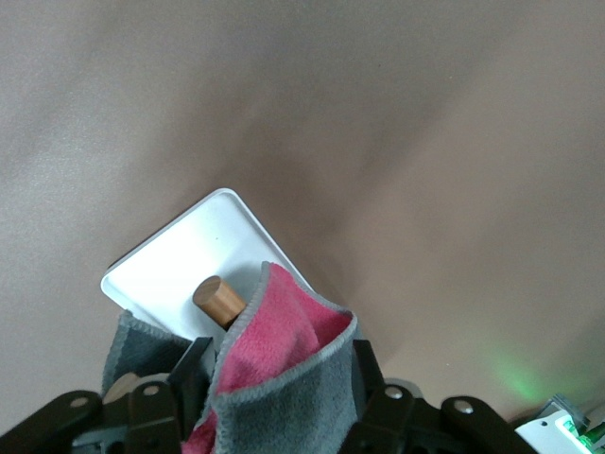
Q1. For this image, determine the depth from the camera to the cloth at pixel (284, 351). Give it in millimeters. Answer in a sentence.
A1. The depth is 168 millimetres.

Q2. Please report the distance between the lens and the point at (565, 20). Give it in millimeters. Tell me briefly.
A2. Approximately 270 millimetres.

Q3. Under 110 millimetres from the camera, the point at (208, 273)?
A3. No.

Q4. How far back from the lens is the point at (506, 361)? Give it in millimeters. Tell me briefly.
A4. About 437 millimetres from the camera.

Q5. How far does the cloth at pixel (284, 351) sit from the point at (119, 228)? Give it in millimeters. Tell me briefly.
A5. Approximately 132 millimetres.

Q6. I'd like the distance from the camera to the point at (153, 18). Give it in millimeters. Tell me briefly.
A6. Approximately 187 millimetres.

